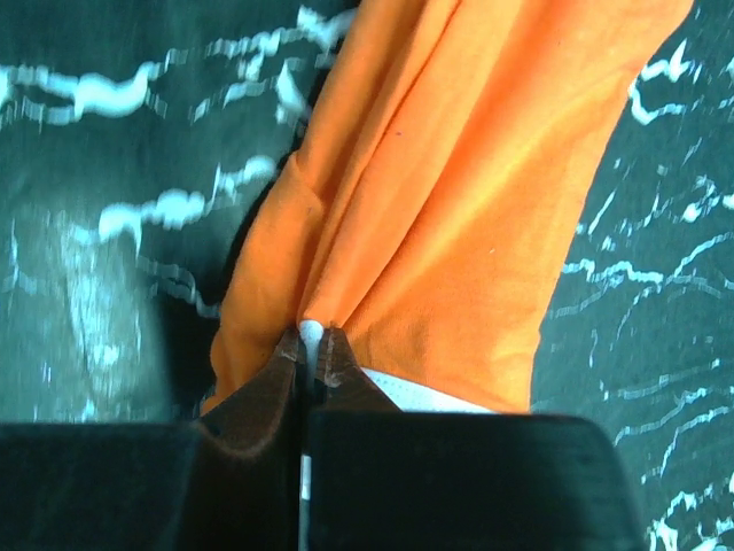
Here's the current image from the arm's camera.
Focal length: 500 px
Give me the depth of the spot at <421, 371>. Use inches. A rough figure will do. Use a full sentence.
The spot at <421, 371> has a depth from the camera of 6 inches.
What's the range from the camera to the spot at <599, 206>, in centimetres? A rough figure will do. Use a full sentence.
The spot at <599, 206> is at a depth of 19 centimetres.
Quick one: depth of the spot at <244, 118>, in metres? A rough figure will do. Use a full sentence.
The range from the camera to the spot at <244, 118> is 0.14 metres.
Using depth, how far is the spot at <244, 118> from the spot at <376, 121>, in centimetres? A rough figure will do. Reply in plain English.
Straight-line distance, the spot at <244, 118> to the spot at <376, 121>: 4 centimetres.
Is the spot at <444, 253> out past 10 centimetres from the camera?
yes
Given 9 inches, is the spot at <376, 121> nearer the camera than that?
yes
